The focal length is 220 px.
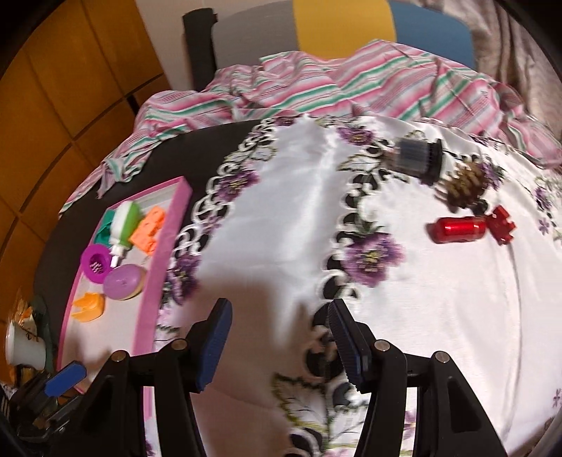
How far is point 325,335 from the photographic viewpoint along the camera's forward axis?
0.154m

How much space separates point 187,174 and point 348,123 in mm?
287

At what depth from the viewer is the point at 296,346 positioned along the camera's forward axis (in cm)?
15.7

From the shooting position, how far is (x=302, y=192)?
23.9 centimetres

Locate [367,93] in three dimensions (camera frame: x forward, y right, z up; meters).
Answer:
(0.438, 0.236, 0.408)

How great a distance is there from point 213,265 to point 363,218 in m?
0.157

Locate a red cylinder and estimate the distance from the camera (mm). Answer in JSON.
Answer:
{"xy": [458, 229], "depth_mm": 157}

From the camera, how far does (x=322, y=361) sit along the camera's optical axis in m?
0.143

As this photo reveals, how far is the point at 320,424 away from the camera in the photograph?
115 mm

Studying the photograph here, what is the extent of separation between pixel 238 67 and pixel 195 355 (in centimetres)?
96.5

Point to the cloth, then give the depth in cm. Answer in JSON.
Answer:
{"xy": [281, 218], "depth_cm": 22.4}

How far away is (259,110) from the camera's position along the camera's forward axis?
0.504 metres

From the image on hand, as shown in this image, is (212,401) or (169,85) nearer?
(212,401)

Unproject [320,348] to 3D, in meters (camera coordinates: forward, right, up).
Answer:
(0.150, 0.031, -0.079)

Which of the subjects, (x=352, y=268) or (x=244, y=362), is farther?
(x=352, y=268)

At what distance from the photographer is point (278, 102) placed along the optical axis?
47.8cm

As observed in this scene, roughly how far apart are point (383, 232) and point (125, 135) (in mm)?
1206

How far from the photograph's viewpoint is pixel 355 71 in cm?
43.6

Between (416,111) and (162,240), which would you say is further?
(416,111)
